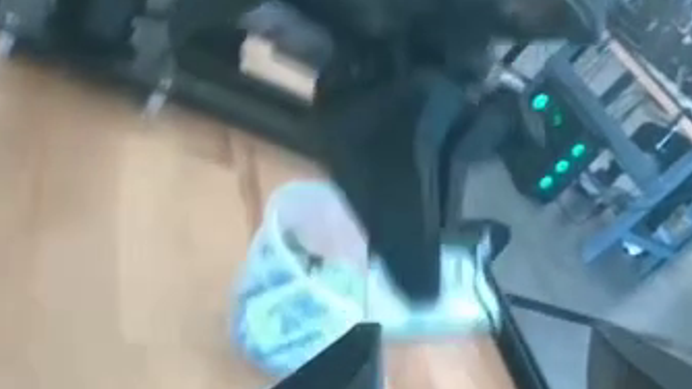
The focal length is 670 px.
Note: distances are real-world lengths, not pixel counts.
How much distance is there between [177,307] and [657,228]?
3604 mm

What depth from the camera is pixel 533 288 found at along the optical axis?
2.739m

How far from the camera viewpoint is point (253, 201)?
0.517 meters

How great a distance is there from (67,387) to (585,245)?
344.1 cm

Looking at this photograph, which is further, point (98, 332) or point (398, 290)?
point (98, 332)

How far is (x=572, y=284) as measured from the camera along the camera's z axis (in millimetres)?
3005

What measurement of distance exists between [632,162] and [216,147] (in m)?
3.167

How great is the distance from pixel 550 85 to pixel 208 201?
3338mm

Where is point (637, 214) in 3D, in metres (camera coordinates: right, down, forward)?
(1.502, 0.099, 3.311)

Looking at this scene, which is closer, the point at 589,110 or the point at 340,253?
the point at 340,253

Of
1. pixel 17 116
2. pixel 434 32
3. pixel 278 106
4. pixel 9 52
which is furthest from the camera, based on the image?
pixel 278 106

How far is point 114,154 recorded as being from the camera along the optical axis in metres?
0.464

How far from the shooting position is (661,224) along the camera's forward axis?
138.67 inches

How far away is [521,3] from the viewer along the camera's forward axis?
0.793 ft

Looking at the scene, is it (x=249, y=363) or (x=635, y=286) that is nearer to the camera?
(x=249, y=363)

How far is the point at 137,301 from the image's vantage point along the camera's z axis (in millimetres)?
385

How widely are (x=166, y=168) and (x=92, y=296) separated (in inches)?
5.36

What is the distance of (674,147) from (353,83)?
3.405m

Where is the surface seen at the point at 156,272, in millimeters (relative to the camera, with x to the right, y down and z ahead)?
(-112, 47, 408)

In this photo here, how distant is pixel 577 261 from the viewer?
10.640 feet

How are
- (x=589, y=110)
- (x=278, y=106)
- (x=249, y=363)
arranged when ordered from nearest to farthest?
(x=249, y=363)
(x=278, y=106)
(x=589, y=110)

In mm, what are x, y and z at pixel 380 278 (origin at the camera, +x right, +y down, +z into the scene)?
(14, 32, 254)

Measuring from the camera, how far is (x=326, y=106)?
254 millimetres
